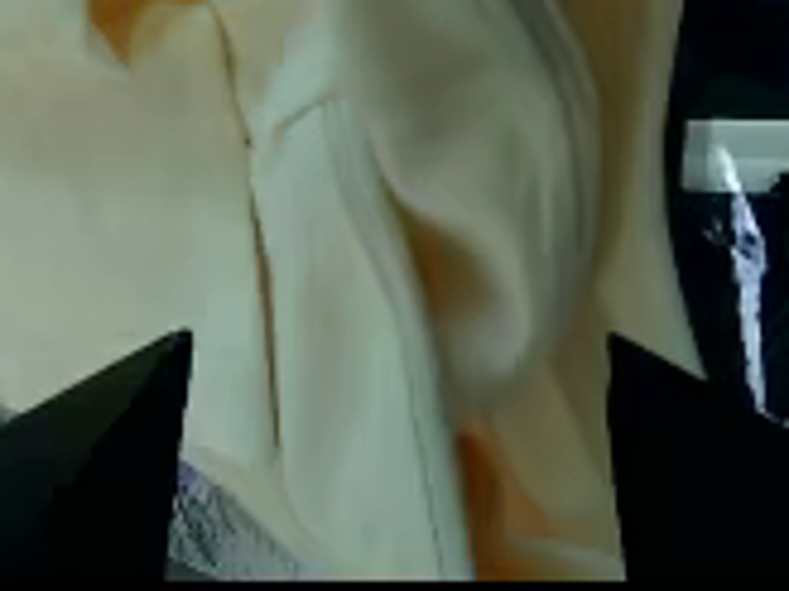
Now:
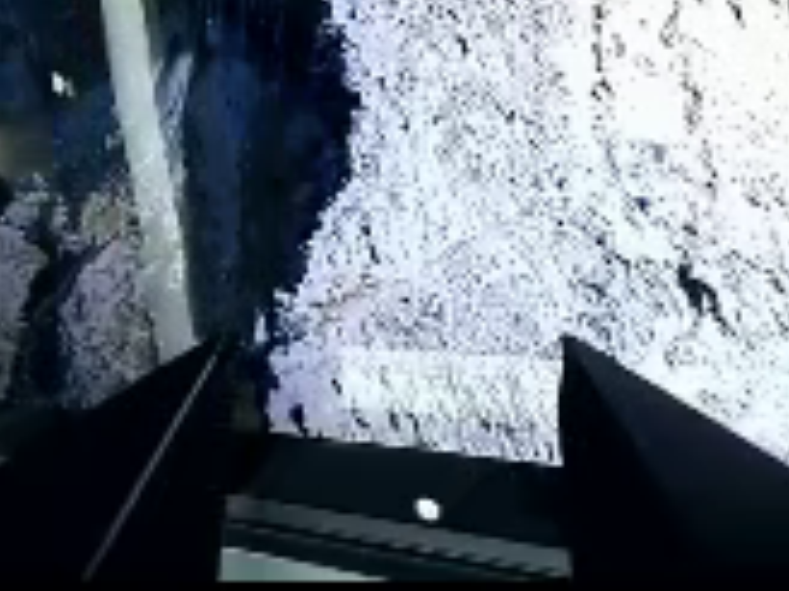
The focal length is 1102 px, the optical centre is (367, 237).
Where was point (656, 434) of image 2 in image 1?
on the gripper
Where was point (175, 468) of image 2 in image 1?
on the gripper
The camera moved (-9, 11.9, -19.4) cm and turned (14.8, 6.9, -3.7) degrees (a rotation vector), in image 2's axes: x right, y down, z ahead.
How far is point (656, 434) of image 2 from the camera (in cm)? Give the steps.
In image 1: it moves with the camera, so can't triangulate
Estimated depth: about 12.8 cm
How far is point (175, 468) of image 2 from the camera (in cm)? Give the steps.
In image 1: it moves with the camera, so can't triangulate
Estimated depth: about 13.2 cm
